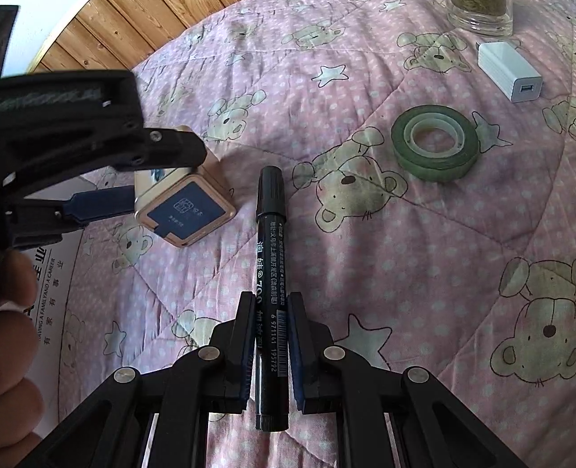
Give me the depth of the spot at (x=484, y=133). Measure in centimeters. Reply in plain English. Its depth is about 11.6 centimeters.
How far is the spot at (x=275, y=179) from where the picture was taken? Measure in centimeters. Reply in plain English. That's 15.2 centimeters.
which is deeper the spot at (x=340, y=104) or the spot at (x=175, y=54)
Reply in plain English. My answer is the spot at (x=175, y=54).
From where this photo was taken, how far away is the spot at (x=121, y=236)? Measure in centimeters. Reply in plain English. About 20.9 centimeters.
